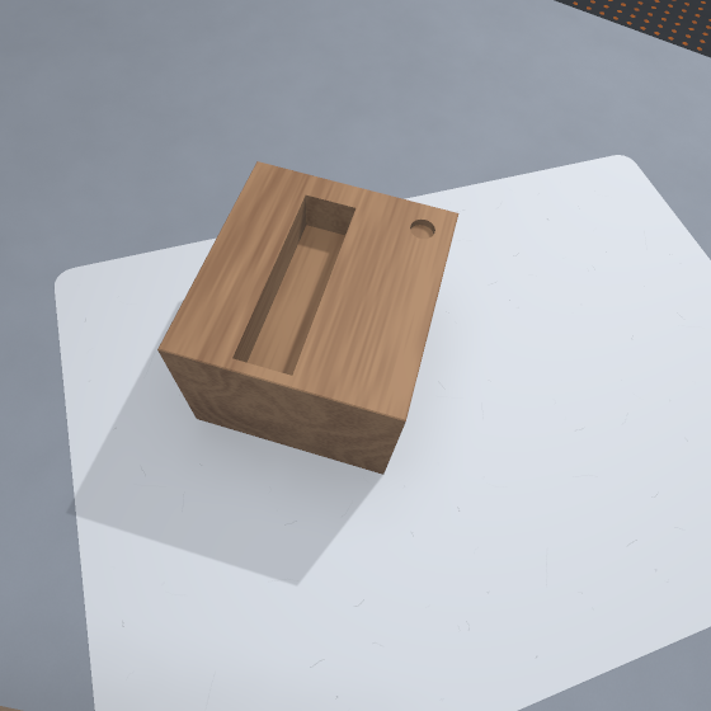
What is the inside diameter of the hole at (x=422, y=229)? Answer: 0.5 inches
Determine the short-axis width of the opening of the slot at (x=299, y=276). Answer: 1.0 inches
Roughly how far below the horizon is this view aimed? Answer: 62°
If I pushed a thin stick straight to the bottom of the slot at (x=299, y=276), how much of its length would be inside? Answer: 0.8 inches
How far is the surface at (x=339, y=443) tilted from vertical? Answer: 0°
